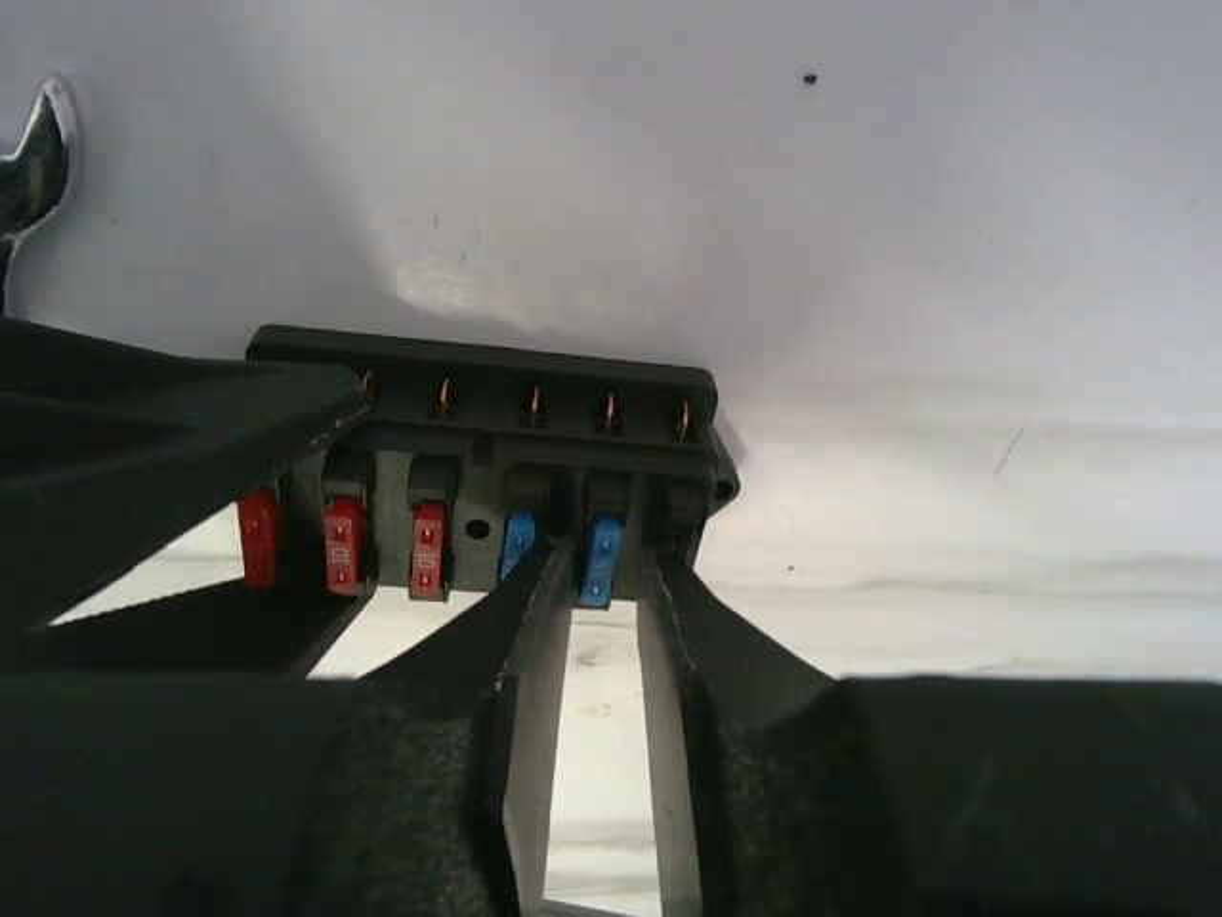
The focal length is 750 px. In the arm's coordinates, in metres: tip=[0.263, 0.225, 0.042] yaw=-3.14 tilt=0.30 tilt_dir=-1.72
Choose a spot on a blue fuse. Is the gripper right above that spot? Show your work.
Blue fuse: pixel (608, 530)
Spot straight below the gripper: (587, 554)
Gap right in the image ≈ 0.004 m
Gap up in the image ≈ 0.006 m
Image right, in the arm's axes = (cos(yaw), sin(yaw)) = (cos(-3.14), sin(-3.14)) = (-1.000, -0.002)
Image up, in the arm's axes = (-sin(yaw), cos(yaw)) = (0.002, -1.000)
Move = gap right * image right + gap up * image up = 0.004 * (-1.000, -0.002) + 0.006 * (0.002, -1.000) = (-0.004, -0.006) m
Target = tip + move = (0.263, 0.225) + (-0.004, -0.006) = (0.259, 0.219) m
Distance to move = sqrt((-0.004)^2 + (-0.006)^2) = 0.007 m
Lined up (within 0.02 m)? 0.007 < 0.02, so yes
